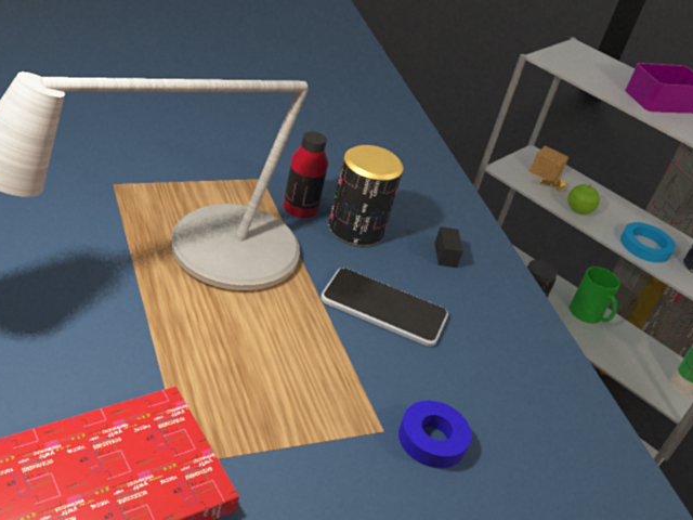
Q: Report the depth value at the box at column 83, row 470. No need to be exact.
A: Roughly 27 inches
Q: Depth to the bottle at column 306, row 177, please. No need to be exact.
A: Roughly 41 inches
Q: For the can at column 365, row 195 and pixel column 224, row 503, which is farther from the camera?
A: The can at column 365, row 195
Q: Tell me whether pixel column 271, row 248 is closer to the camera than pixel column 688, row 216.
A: Yes
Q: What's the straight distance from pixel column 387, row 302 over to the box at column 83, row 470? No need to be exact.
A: Roughly 16 inches
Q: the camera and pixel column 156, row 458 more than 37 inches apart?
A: No
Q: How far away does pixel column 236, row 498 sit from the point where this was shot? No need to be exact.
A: Roughly 28 inches
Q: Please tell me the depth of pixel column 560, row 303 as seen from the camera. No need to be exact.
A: Roughly 81 inches
